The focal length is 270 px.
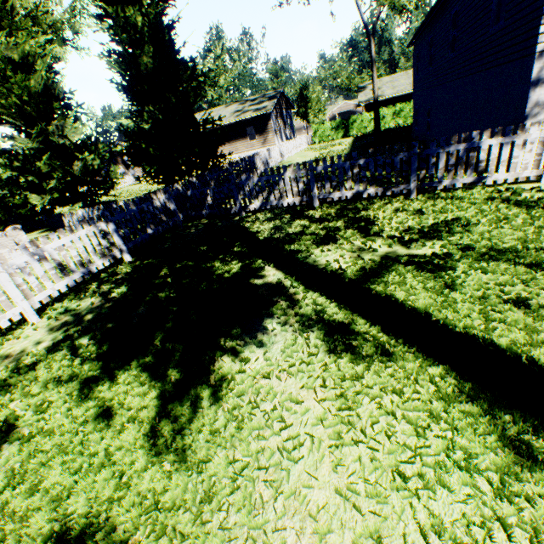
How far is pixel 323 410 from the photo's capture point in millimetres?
2488

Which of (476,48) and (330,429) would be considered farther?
(476,48)

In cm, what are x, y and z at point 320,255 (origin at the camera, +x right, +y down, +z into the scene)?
(95, -32, 527)

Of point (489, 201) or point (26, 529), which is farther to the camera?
point (489, 201)

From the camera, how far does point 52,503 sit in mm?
2236

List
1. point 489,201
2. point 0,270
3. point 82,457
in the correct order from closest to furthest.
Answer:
point 82,457 < point 0,270 < point 489,201

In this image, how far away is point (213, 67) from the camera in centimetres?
5194

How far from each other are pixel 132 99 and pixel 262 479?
48.5ft

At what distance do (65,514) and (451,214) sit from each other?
7.09 m

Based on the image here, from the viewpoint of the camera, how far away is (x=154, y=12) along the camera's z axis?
10.3 meters

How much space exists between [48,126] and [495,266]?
18.5m

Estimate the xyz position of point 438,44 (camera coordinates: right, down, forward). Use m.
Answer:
(8.64, -11.82, 14.14)

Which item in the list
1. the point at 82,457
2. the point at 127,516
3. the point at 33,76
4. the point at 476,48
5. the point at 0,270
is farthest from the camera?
the point at 33,76

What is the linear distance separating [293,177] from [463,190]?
444 centimetres

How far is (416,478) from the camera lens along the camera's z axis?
189 cm

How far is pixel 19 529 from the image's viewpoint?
2.14m

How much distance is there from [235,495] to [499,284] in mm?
3738

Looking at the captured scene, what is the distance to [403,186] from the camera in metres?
7.26

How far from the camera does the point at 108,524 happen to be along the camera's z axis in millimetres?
2012

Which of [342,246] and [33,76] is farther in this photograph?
[33,76]

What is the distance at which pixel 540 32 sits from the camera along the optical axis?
602 cm

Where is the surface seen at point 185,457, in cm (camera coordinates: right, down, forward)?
(-75, 161, 236)

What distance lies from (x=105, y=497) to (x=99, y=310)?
3.93m
